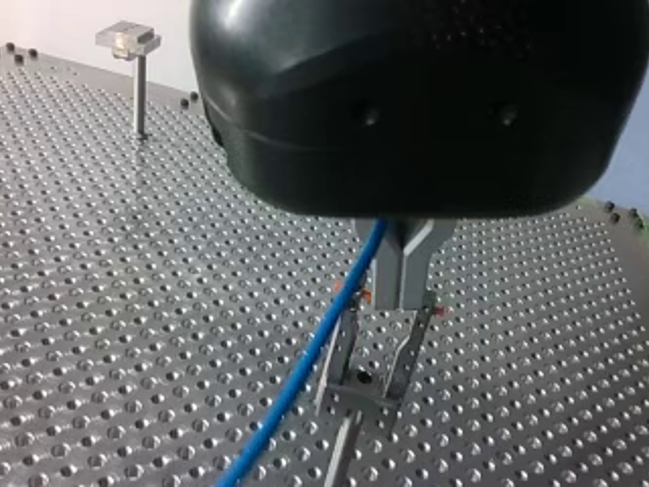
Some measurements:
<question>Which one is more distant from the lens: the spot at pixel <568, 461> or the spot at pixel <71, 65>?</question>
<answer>The spot at pixel <71, 65></answer>
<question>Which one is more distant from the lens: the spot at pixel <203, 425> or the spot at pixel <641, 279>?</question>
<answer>The spot at pixel <641, 279></answer>
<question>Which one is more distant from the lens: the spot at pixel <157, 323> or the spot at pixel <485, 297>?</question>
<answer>The spot at pixel <485, 297></answer>
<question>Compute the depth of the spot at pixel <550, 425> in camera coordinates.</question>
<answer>40.2 cm</answer>
